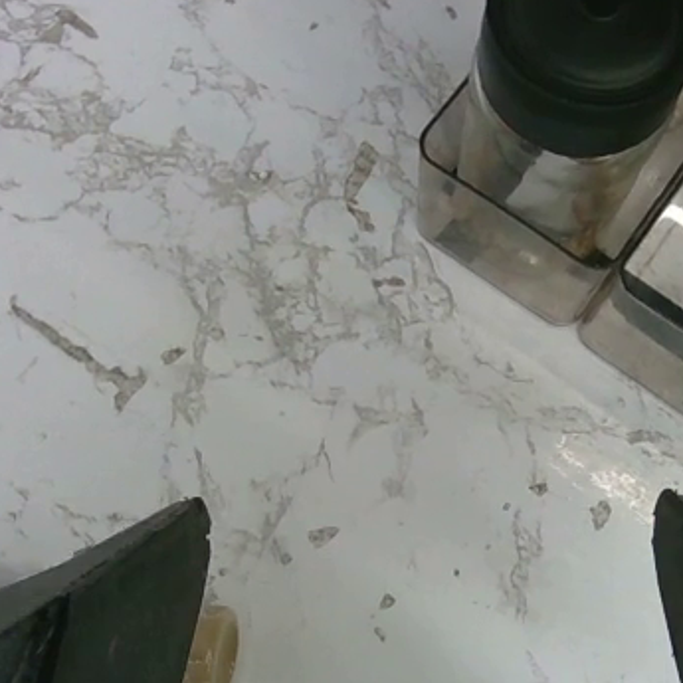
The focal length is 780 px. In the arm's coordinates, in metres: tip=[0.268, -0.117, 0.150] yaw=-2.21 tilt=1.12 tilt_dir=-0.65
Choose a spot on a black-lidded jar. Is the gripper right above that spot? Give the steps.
Black-lidded jar: at (590, 42)
Going straight down, the gripper lands at: (427, 562)
Gap right in the picture ≈ 0.043 m
Gap up in the picture ≈ 0.129 m
Picture right, in the arm's axes = (cos(yaw), sin(yaw)) = (cos(-2.21), sin(-2.21)) = (-0.597, -0.803)
Picture up, in the arm's axes = (-sin(yaw), cos(yaw)) = (0.803, -0.597)
Move = gap right · picture right + gap up · picture up = 0.043 · (-0.597, -0.803) + 0.129 · (0.803, -0.597) = (0.078, -0.112) m
Target = tip + move = (0.268, -0.117) + (0.078, -0.112) = (0.346, -0.229) m
Distance to move = √(0.078² + (-0.112)²) = 0.136 m
Lined up (within 0.02 m)? 0.136 ≥ 0.02, so no
